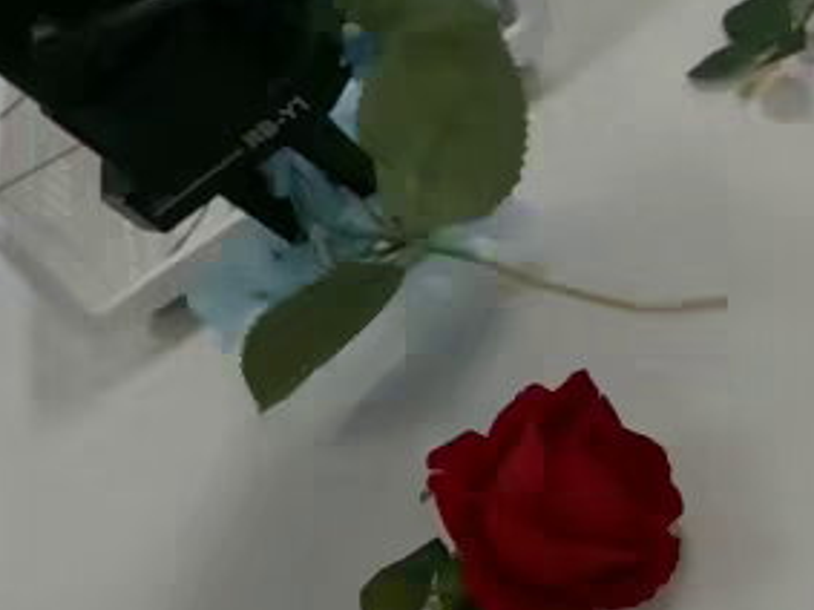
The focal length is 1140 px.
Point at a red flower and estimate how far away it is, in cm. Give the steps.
Location: (562, 510)
Edge pixels: (460, 560), (662, 455)
Apparent span = √((662 - 460)² + (560 - 455)²) = 228 px
Actual span ≈ 8.6 cm
Distance = focal length · actual span / apparent span = 1140 · 8.6 / 228 = 43.0 cm
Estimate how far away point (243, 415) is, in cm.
62.7
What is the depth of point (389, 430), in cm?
55.7
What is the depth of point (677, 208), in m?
0.56
